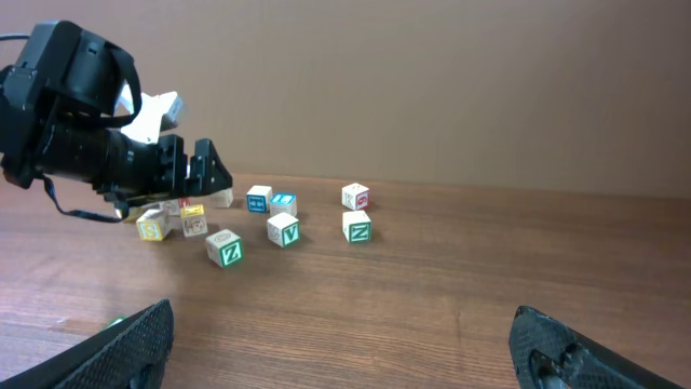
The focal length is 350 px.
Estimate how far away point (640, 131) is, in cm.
54.4
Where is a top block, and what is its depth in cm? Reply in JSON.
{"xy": [356, 192], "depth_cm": 52.6}
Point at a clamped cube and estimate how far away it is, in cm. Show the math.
Position in the image: (192, 216)
Edge pixels: (191, 205), (196, 234)
Span in pixels = √((196 − 191)² + (234 − 205)²) = 29 px
Real span ≈ 3.9 cm
Distance from the camera = focal length × real span ÷ span in pixels = 350 × 3.9 ÷ 29 = 47.1 cm
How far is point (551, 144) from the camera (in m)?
0.572
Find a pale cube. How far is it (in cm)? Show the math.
Position in the image: (282, 223)
Edge pixels: (283, 213), (283, 246)
Span in pixels = 246 − 213 = 33 px
Real span ≈ 4.3 cm
Distance from the camera = focal length × real span ÷ span in pixels = 350 × 4.3 ÷ 33 = 45.6 cm
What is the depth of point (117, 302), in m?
0.360
